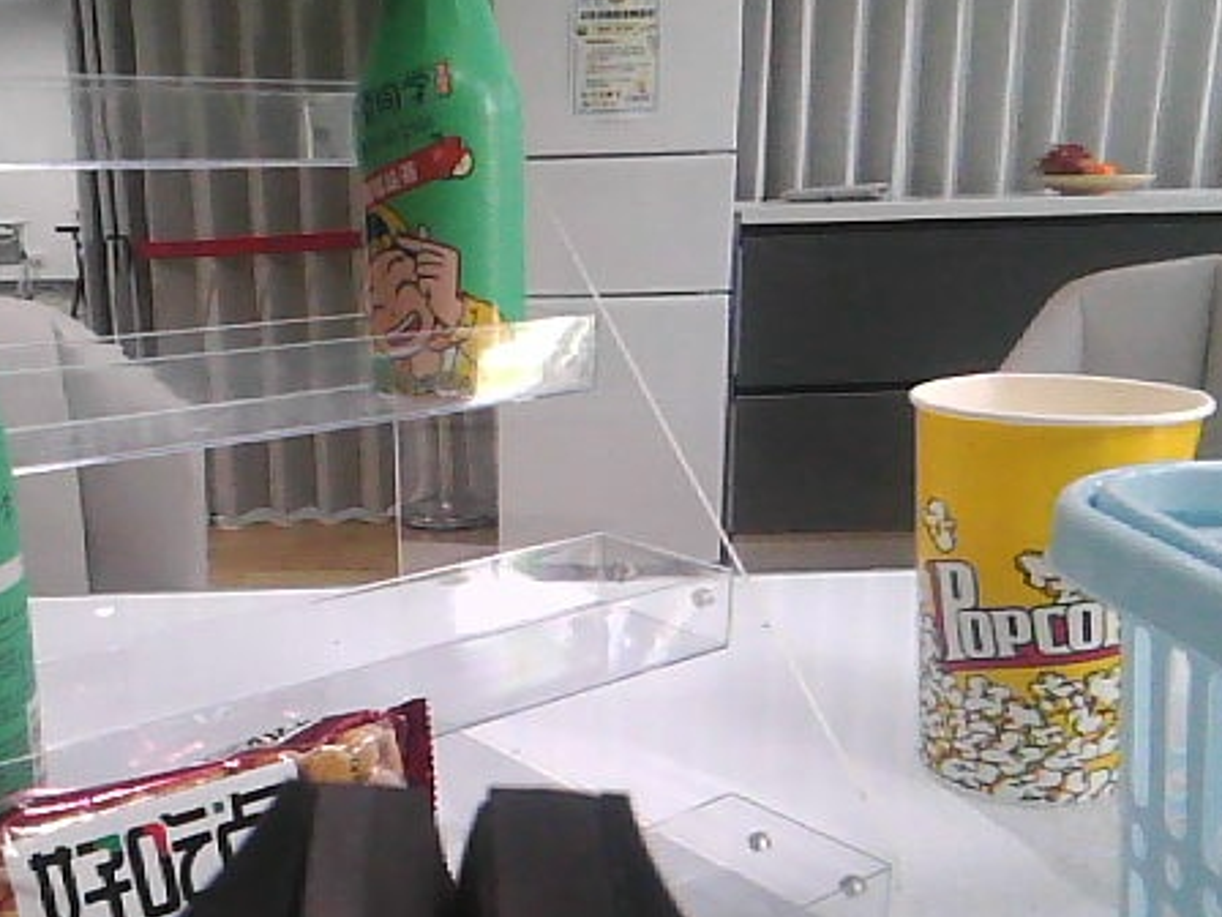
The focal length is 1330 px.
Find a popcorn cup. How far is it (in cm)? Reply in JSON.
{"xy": [1043, 626], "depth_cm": 56.5}
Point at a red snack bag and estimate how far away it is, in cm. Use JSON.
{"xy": [170, 869], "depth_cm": 34.2}
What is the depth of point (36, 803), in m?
0.34
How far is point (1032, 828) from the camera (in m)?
0.58
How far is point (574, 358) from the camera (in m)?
0.54
